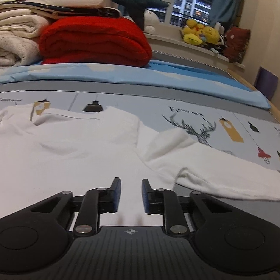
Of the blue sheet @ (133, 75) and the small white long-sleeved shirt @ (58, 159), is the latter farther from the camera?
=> No
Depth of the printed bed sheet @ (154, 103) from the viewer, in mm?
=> 518
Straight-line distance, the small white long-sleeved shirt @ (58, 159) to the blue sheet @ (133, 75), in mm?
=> 489
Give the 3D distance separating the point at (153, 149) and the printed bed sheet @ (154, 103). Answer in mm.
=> 223
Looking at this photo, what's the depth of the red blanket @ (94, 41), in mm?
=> 622
